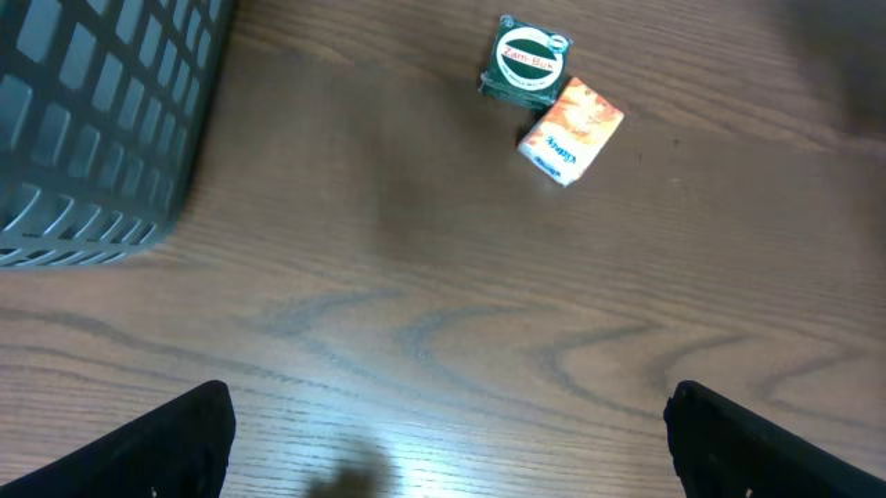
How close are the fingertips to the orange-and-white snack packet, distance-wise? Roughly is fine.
About 298 millimeters.
